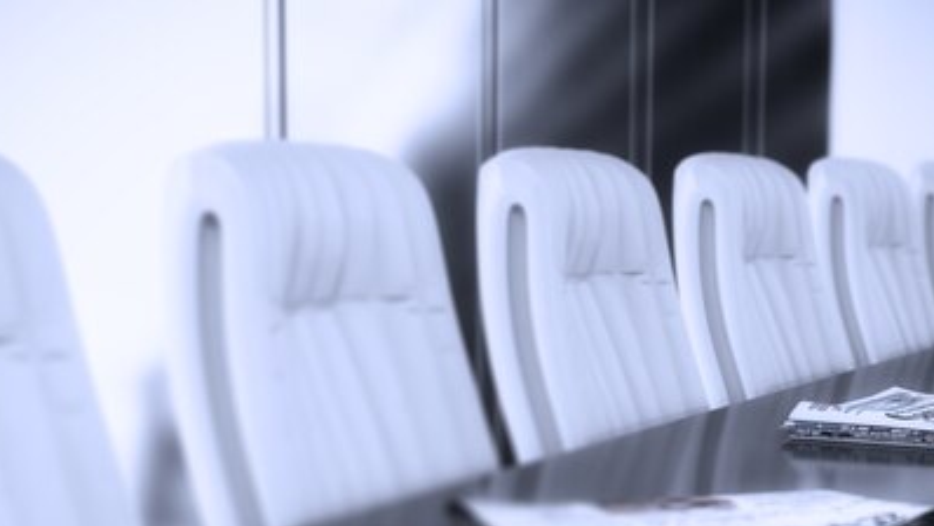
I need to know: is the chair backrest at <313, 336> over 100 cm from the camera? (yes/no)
yes
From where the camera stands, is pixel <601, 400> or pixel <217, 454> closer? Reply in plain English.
Between pixel <601, 400> and pixel <217, 454>, the one more in the foreground is pixel <217, 454>.
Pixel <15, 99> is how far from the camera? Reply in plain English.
Pixel <15, 99> lies at roughly 444 cm from the camera.
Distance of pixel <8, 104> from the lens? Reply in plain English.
In this image, the depth of pixel <8, 104> is roughly 442 cm.
